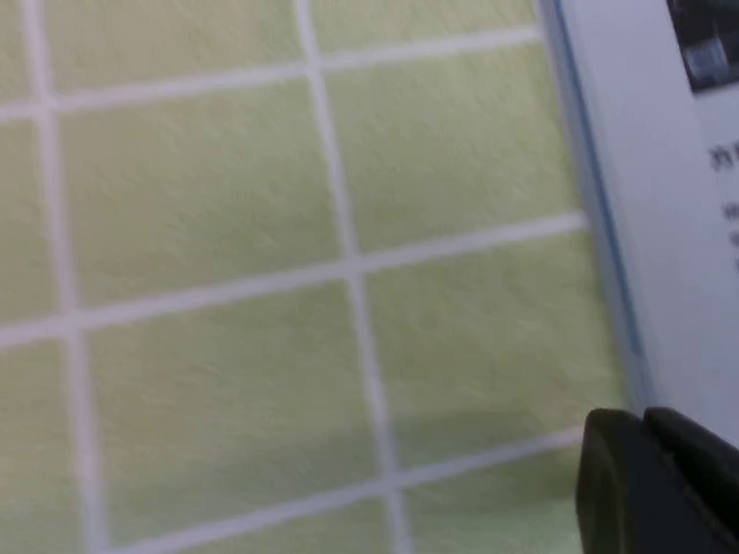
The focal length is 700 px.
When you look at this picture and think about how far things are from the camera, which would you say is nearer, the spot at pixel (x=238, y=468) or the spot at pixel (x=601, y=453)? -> the spot at pixel (x=601, y=453)
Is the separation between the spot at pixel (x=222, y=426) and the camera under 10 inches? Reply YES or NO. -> YES
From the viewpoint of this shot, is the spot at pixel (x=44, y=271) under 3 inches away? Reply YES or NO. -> NO
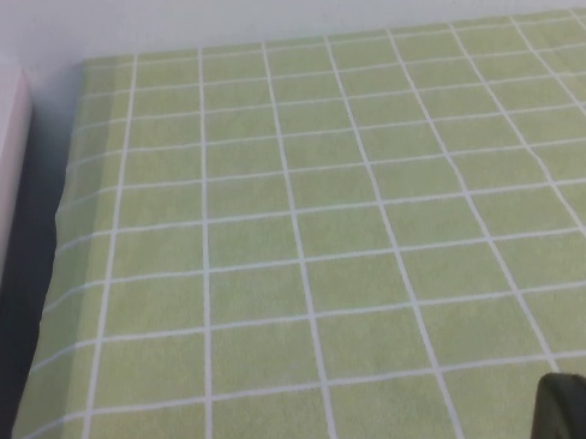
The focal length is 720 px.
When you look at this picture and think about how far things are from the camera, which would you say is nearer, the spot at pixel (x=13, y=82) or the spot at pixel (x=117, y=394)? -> the spot at pixel (x=117, y=394)
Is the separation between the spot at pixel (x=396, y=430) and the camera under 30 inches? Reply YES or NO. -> YES
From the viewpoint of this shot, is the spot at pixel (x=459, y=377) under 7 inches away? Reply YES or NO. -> NO
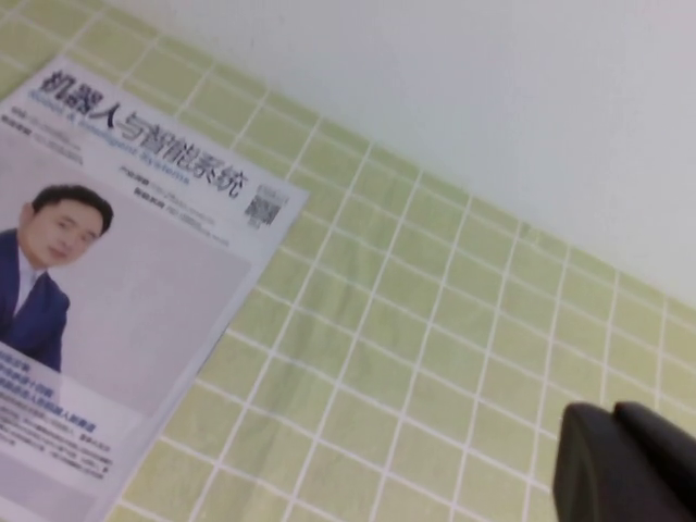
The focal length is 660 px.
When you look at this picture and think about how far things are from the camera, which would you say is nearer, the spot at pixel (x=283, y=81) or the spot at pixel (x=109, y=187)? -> the spot at pixel (x=109, y=187)
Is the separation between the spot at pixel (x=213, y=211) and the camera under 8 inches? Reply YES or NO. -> NO
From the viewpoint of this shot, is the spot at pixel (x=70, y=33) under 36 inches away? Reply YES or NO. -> YES
